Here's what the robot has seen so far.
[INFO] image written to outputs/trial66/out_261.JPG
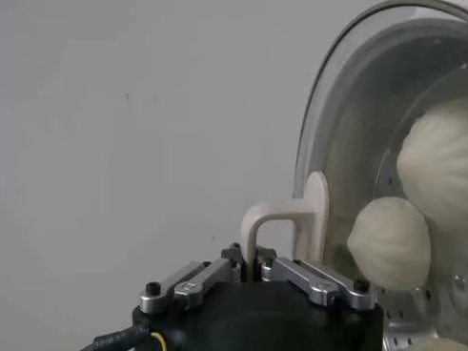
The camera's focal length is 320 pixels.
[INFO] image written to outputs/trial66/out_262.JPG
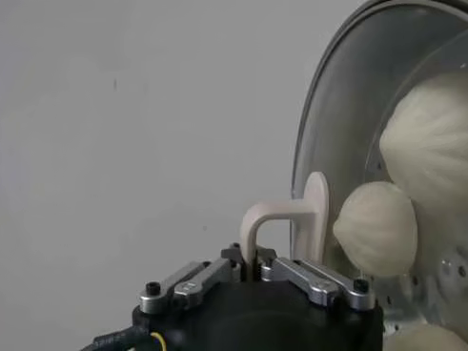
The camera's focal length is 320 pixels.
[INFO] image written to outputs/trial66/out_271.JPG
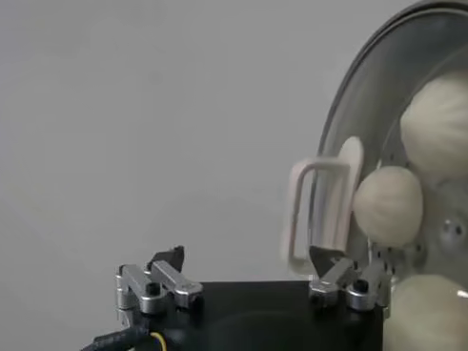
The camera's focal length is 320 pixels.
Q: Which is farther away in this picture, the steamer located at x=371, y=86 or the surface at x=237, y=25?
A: The surface at x=237, y=25, it's more distant.
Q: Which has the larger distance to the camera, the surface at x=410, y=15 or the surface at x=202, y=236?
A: Looks like the surface at x=202, y=236.
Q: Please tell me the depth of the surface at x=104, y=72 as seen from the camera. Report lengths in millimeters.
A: The surface at x=104, y=72 sits about 537 mm away.
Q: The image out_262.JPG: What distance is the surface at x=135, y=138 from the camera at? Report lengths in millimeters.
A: I'd say 492 mm.
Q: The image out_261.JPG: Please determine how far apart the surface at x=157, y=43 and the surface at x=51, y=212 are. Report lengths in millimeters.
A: They're about 323 mm apart.
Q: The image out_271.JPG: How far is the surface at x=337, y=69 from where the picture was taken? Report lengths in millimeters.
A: Around 544 mm.
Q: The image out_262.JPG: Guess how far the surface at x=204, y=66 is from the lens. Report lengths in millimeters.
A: Around 477 mm.
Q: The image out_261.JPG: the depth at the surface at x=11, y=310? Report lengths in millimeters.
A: Looks like 527 mm.
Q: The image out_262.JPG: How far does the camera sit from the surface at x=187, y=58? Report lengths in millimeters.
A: The depth is 474 mm.
